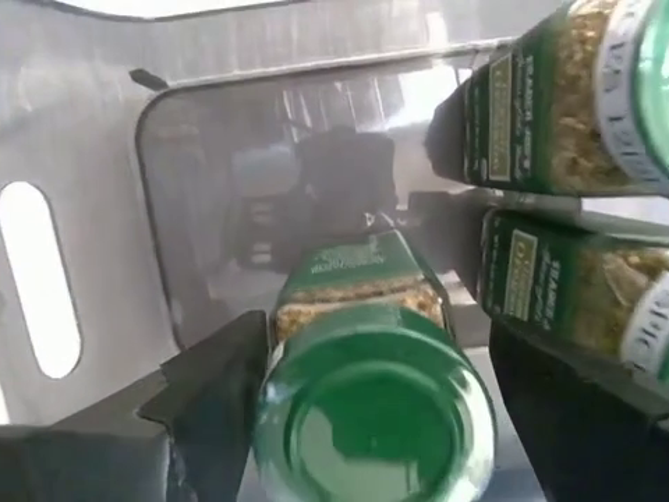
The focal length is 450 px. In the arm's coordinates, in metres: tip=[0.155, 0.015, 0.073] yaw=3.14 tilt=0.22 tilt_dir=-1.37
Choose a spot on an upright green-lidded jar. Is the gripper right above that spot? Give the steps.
Upright green-lidded jar: pixel (374, 417)
Spot straight below the gripper: (383, 329)
Offset right in the image ≈ -0.003 m
Offset up in the image ≈ -0.004 m
Image right, in the arm's axes = (cos(yaw), sin(yaw)) = (cos(3.14), sin(3.14)) = (-1.000, 0.002)
Image up, in the arm's axes = (-sin(yaw), cos(yaw)) = (-0.002, -1.000)
Move = offset right × image right + offset up × image up = -0.003 × (-1.000, 0.002) + (-0.004) × (-0.002, -1.000) = (0.003, 0.004) m
New position = tip + move = (0.155, 0.015) + (0.003, 0.004) = (0.158, 0.019) m
Length of the move = √(0.003² + 0.004²) = 0.005 m
Lined up (within 0.02 m)? 0.005 < 0.02, so yes
